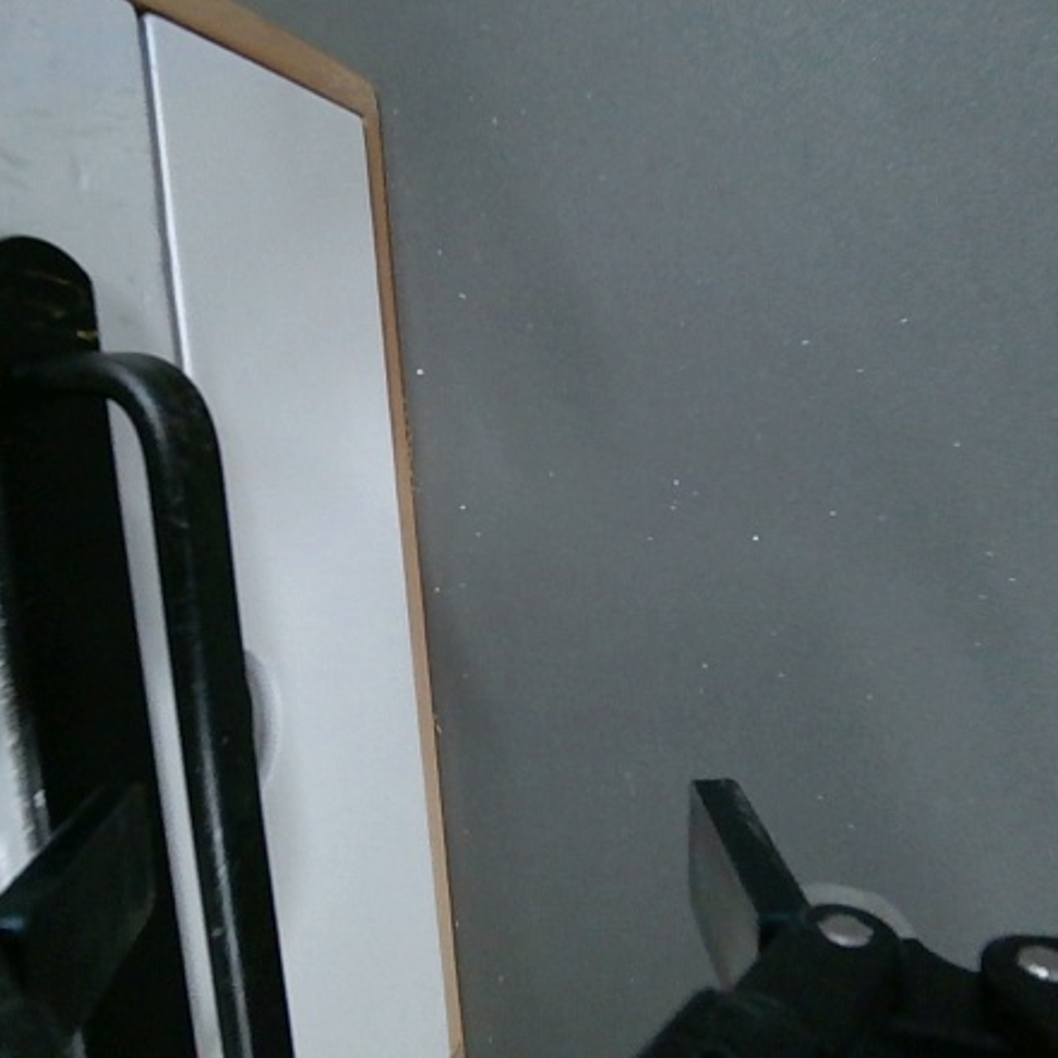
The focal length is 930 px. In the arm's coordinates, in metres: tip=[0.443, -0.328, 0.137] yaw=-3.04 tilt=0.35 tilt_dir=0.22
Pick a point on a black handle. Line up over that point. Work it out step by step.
Black handle: at (200, 672)
Going straight down, the gripper lands at: (601, 629)
Gap right in the picture ≈ -0.034 m
Gap up in the picture ≈ 0.033 m, ignoring height (the point only appears below the landing spot because of the viewpoint)
Picture right, in the arm's axes = (cos(yaw), sin(yaw)) = (cos(-3.04), sin(-3.04)) = (-0.995, -0.101)
Picture up, in the arm's axes = (-sin(yaw), cos(yaw)) = (0.101, -0.995)
Move = gap right × picture right + gap up × picture up = -0.034 × (-0.995, -0.101) + 0.033 × (0.101, -0.995) = (0.037, -0.029) m
Goal = tip + move = (0.443, -0.328) + (0.037, -0.029) = (0.480, -0.357) m
Distance to move = √(0.037² + (-0.029)²) = 0.047 m
Lined up before moving (within 0.02 m)? 0.047 ≥ 0.02, so no
